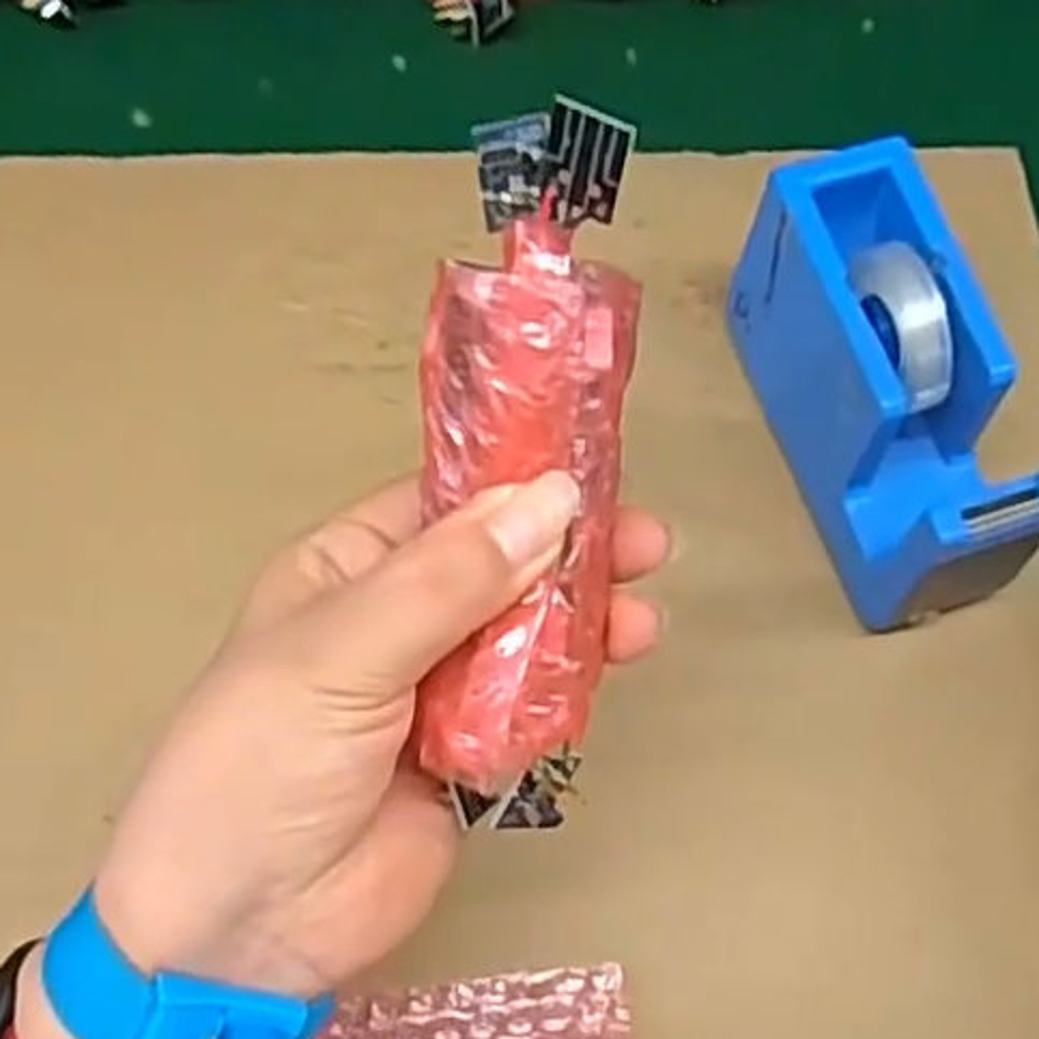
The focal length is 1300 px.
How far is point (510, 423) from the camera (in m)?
0.240
